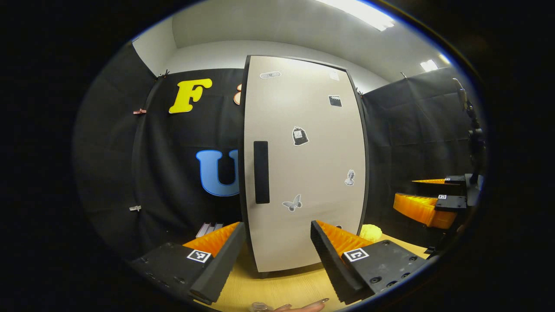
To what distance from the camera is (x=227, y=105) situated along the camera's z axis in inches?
31.27

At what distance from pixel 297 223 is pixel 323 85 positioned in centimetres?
48.7

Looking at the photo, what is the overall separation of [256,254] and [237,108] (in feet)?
2.85

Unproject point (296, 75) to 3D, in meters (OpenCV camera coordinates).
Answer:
(0.066, -0.298, 0.365)

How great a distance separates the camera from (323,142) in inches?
14.35

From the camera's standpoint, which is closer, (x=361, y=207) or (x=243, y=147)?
(x=243, y=147)

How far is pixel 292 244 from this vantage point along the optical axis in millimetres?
341

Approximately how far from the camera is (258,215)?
330 millimetres

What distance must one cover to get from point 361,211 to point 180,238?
3.574 feet

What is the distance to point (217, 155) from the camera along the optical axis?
75.1 cm

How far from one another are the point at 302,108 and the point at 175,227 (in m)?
1.06

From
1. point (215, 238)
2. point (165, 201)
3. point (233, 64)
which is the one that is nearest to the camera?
point (215, 238)

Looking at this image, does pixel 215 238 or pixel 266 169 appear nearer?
pixel 215 238

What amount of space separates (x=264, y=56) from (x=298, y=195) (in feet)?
1.70

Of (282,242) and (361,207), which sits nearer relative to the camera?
(282,242)

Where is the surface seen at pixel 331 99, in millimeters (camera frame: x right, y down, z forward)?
(176, -213, 376)

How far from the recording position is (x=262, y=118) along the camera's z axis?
0.34 metres

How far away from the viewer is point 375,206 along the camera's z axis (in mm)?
975

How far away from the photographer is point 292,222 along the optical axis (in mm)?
343

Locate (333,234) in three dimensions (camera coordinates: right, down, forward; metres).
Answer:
(0.057, 0.086, 0.109)

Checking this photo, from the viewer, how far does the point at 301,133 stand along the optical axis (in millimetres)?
356

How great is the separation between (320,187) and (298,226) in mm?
141

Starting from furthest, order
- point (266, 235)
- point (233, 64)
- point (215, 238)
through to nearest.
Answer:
point (233, 64) → point (266, 235) → point (215, 238)
